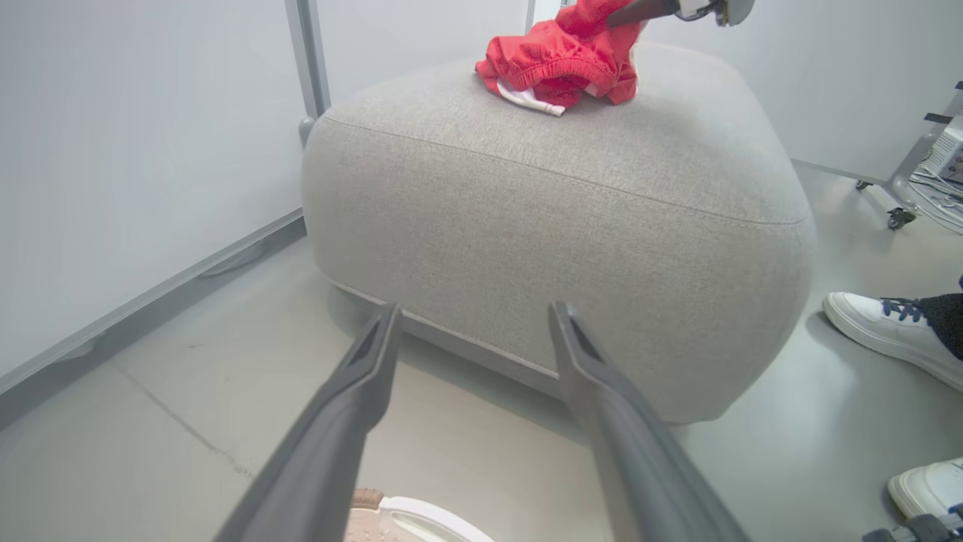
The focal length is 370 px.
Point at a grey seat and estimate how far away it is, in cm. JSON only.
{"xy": [564, 226], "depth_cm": 32.0}
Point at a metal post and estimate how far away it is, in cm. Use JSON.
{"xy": [308, 60], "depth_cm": 65.8}
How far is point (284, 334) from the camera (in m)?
0.591
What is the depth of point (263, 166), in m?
0.646
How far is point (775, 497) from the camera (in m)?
0.433
